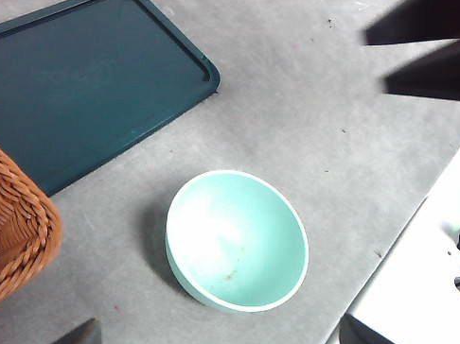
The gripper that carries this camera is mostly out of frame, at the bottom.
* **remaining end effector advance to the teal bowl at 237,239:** 10.6 inches
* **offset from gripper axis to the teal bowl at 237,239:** Right 0.5 inches and down 3.3 inches
